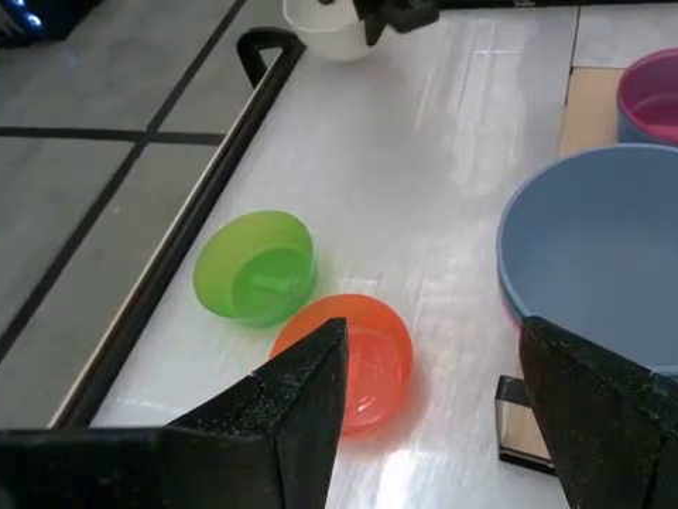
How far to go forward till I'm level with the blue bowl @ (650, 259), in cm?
Approx. 16.3 centimetres.
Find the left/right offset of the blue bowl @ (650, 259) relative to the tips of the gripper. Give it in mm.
145 millimetres to the right.
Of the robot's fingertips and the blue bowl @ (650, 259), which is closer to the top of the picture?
The blue bowl @ (650, 259).
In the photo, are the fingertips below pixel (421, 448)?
No.
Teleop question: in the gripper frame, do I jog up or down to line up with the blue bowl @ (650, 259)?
Down.
